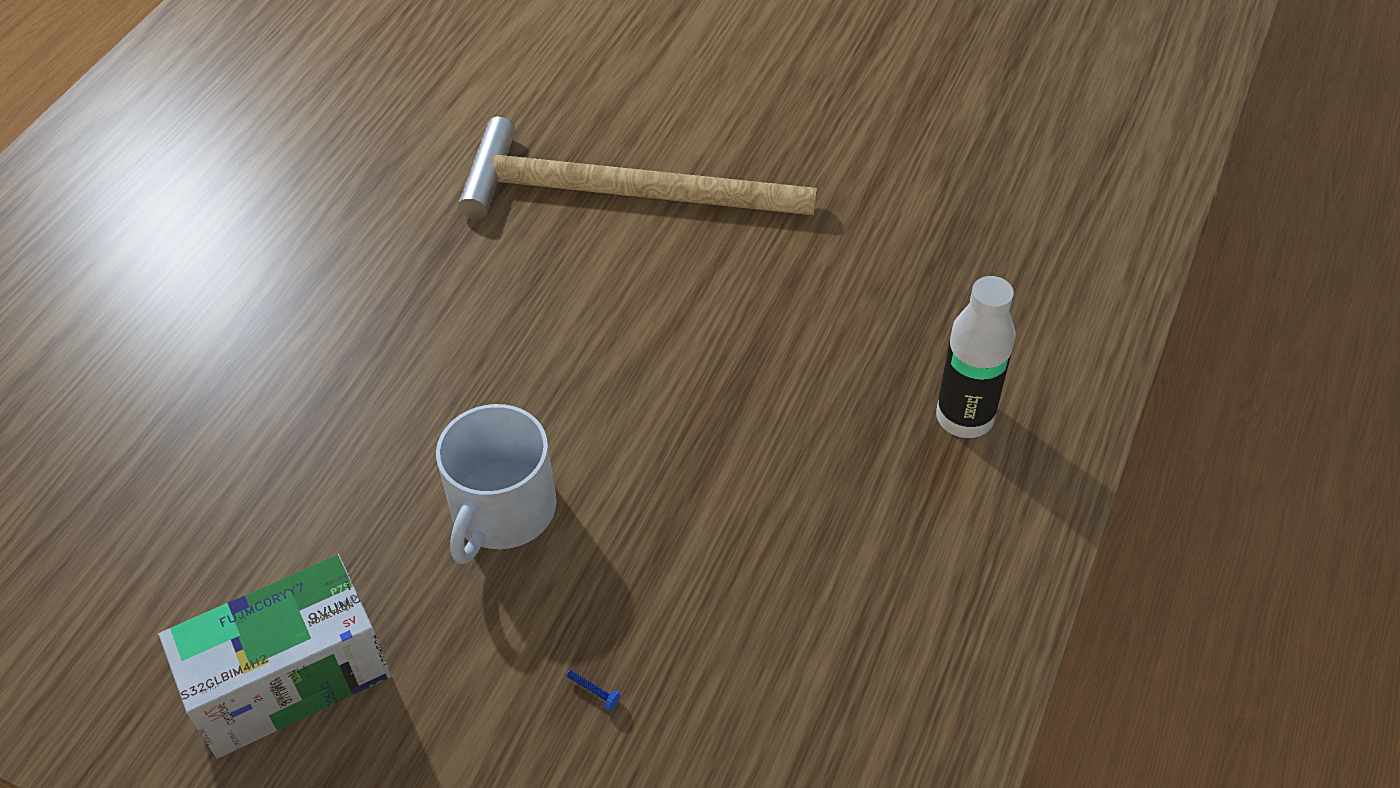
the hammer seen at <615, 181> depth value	133 cm
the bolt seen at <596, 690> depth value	103 cm
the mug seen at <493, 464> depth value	116 cm
